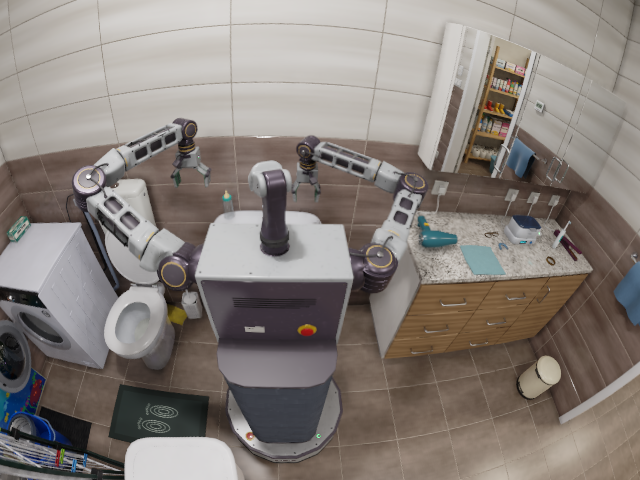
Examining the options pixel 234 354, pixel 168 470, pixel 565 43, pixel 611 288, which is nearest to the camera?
pixel 234 354

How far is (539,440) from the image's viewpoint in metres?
1.345

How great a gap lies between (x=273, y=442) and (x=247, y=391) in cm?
71.8

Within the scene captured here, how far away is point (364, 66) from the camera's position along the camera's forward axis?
1108 mm

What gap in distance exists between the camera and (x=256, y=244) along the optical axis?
693 millimetres

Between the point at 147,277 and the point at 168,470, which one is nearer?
the point at 168,470

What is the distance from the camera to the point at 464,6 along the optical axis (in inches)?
35.87

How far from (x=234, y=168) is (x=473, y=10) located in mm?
1318

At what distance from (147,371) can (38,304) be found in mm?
822

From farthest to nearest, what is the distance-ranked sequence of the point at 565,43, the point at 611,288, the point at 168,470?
the point at 611,288, the point at 565,43, the point at 168,470

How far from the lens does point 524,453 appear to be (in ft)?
4.252

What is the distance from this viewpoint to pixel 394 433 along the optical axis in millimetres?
1476

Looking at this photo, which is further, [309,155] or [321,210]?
[321,210]

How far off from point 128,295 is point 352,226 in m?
1.376

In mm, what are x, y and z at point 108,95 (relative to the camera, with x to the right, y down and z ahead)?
(-969, -662, 1053)

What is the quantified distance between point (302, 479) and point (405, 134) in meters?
1.815

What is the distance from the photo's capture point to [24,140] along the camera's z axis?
3.538 feet

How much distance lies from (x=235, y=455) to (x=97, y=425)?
896 millimetres

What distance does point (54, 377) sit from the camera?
1393 mm

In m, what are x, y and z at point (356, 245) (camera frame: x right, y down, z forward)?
(0.214, 0.032, 1.778)

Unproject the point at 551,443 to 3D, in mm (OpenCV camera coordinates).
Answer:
(1567, 1377, 1310)

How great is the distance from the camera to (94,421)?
1.271 m

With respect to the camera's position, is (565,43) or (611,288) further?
(611,288)
